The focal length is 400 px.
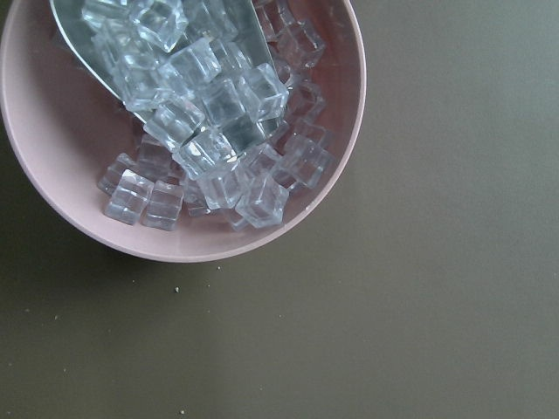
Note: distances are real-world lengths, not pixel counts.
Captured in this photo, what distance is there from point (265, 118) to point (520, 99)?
0.704ft

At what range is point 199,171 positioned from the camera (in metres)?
0.234

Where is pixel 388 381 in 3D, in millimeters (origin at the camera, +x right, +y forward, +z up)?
(87, 326, -140)

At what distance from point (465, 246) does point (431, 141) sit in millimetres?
87

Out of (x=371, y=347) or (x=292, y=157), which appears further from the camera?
(x=371, y=347)

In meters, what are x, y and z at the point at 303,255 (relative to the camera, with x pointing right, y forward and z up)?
(0.018, 0.320, -0.037)

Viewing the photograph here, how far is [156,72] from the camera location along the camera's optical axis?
0.727ft

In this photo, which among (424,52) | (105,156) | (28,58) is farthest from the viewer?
(424,52)

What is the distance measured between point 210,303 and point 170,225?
0.090 meters

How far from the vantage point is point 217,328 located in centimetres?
32.3

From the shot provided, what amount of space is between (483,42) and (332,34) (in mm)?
147

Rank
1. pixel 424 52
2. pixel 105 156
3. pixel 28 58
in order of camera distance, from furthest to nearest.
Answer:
pixel 424 52
pixel 105 156
pixel 28 58

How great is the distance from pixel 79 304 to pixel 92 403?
8.2cm

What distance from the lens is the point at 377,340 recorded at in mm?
324

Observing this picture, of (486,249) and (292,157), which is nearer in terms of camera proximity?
(292,157)

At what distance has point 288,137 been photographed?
252 millimetres

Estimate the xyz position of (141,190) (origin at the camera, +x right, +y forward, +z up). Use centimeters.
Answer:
(-8.7, 25.3, 1.1)

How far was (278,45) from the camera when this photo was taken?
0.865ft

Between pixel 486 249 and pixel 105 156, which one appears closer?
pixel 105 156

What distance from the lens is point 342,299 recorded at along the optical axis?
0.322m

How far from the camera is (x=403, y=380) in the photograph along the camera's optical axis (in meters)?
0.326

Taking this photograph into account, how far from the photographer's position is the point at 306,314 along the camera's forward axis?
32.3 centimetres

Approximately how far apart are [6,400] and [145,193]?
0.735 ft
